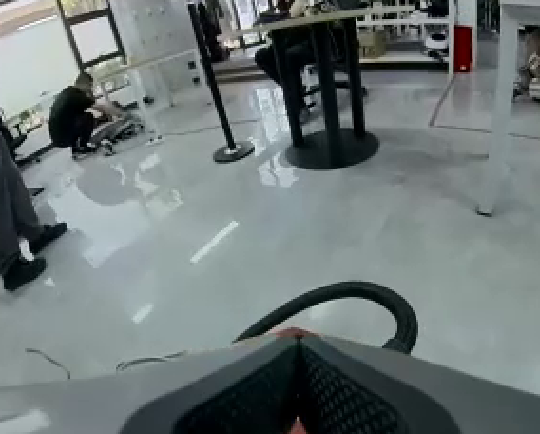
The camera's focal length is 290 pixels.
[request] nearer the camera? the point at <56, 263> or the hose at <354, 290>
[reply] The hose at <354, 290>.
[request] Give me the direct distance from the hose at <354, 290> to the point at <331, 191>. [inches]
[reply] 29.0 in.
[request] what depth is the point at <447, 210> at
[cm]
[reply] 95.9 cm.
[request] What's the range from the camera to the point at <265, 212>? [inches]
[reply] 49.5 in.
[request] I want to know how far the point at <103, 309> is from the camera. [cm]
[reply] 102.2 cm.
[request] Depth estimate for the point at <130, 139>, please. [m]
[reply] 2.986 m.
